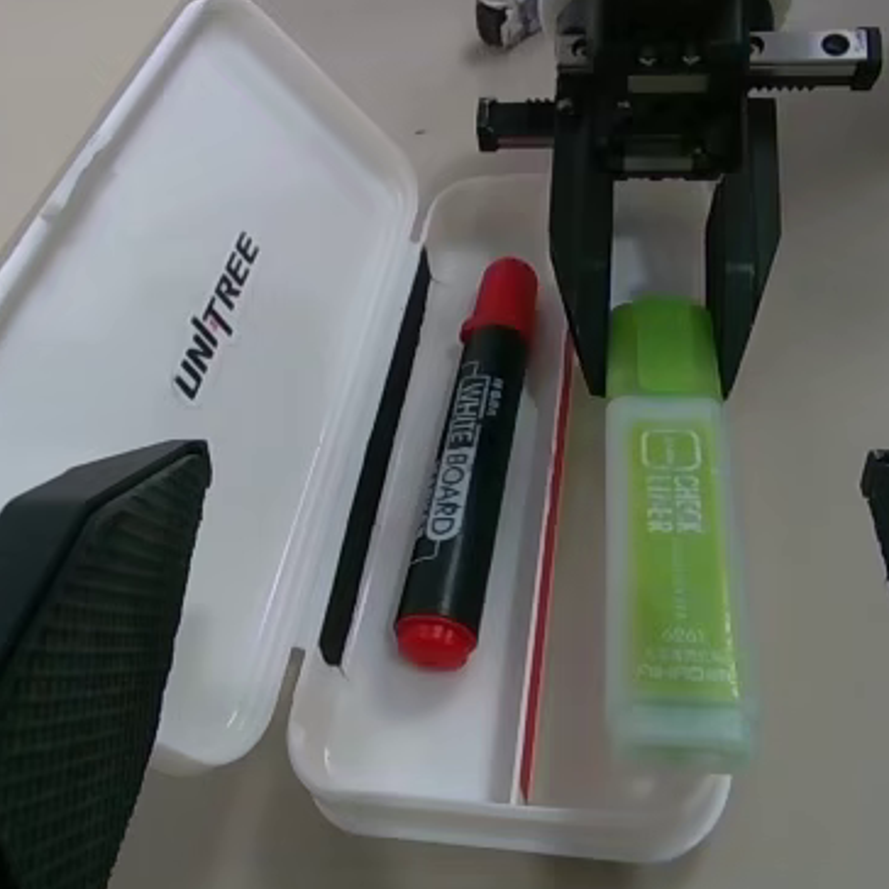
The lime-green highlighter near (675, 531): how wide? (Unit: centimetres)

~2.5 cm

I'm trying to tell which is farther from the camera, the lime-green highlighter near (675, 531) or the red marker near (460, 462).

The red marker

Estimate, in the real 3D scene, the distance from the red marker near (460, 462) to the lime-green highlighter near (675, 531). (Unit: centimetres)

~6.1 cm

